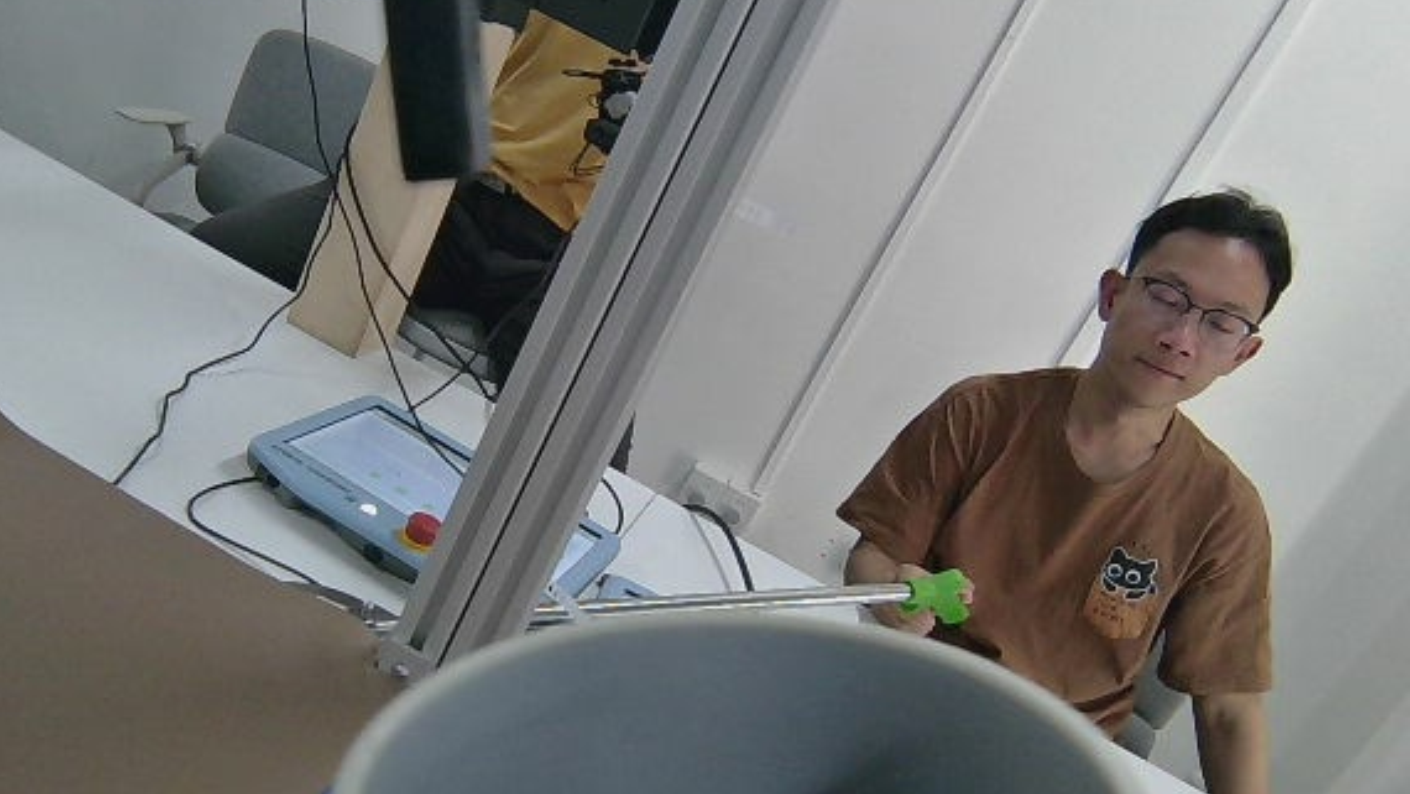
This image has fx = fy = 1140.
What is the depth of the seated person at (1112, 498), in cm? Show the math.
True size ≈ 51.8 cm
Edges: (858, 487), (1263, 506)
Size in the image = √((1263 − 858)² + (506 − 487)²) = 405 px
Distance from the camera = focal length × true size / size in the image = 1140 × 51.8 / 405 = 145.8 cm
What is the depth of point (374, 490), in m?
0.973
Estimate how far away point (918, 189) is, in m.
2.331
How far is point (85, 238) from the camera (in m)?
1.258
